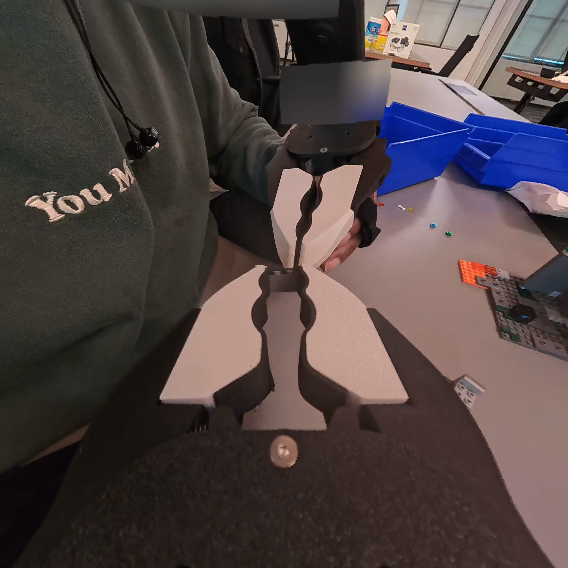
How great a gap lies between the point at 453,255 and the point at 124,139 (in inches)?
17.07

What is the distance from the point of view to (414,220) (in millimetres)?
425

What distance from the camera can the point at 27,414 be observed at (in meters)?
0.16

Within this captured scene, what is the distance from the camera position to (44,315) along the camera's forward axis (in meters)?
0.14

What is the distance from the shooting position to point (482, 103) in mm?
975

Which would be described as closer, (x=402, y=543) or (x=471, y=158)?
(x=402, y=543)

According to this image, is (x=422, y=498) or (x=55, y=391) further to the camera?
(x=55, y=391)

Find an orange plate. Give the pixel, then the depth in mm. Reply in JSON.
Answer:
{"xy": [476, 270], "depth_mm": 344}

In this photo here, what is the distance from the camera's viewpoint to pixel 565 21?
4.21 metres

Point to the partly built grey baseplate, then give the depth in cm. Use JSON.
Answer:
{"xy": [528, 319], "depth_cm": 28.2}

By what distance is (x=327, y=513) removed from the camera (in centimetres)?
4.2

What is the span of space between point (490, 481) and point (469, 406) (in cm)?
20.5

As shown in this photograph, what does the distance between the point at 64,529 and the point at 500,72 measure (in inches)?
287.64

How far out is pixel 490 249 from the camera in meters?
0.39

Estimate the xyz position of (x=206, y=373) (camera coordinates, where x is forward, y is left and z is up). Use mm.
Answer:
(69, 23, -26)

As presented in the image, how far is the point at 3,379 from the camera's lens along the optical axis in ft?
0.46

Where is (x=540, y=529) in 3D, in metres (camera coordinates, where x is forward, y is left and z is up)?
(0.167, -0.180, -0.172)

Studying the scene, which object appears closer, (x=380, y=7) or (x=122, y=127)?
(x=122, y=127)

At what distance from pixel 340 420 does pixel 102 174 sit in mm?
193
